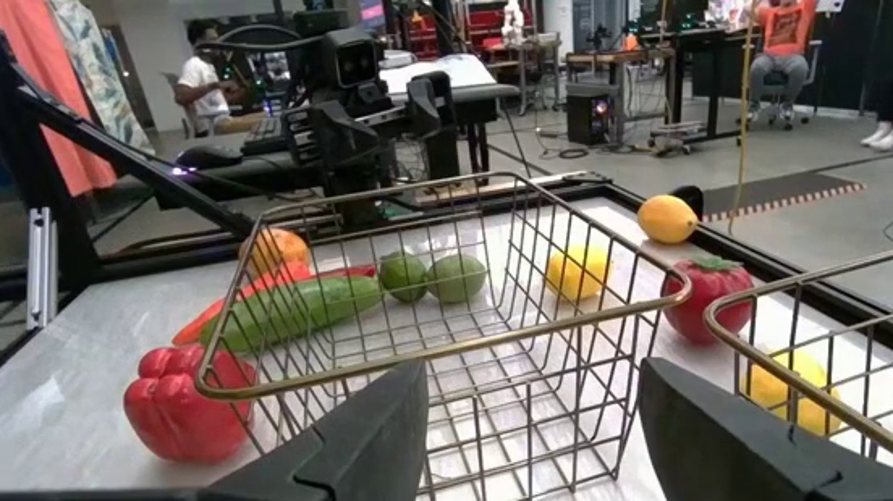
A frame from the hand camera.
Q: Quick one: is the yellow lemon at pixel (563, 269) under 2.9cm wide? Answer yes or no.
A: no
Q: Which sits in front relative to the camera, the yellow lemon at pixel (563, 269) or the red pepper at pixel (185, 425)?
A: the red pepper
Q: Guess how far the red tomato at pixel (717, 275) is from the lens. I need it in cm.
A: 39.0cm
